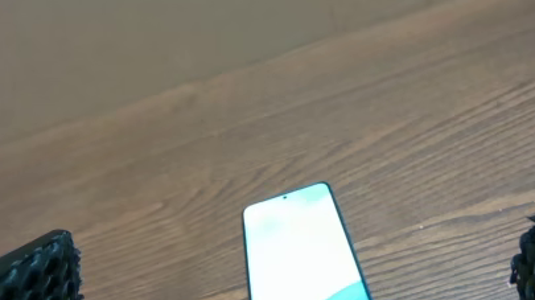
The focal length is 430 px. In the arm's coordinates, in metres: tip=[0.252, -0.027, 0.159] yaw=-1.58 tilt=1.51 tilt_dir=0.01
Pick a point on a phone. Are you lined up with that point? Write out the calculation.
Phone: pixel (309, 294)
Going straight down, the gripper lands: below the picture
Offset right in the picture ≈ -0.025 m
Offset up in the picture ≈ 0.112 m
Picture right, in the arm's axes = (cos(yaw), sin(yaw)) = (cos(-1.58), sin(-1.58)) = (-0.009, -1.000)
Picture up, in the arm's axes = (-sin(yaw), cos(yaw)) = (1.000, -0.009)
Move = offset right × picture right + offset up × picture up = -0.025 × (-0.009, -1.000) + 0.112 × (1.000, -0.009) = (0.112, 0.024) m
Goal = tip + move = (0.252, -0.027) + (0.112, 0.024) = (0.364, -0.003) m
Distance to move = √(0.112² + 0.024²) = 0.115 m
Lined up (within 0.02 m)? 0.115 ≥ 0.02, so no
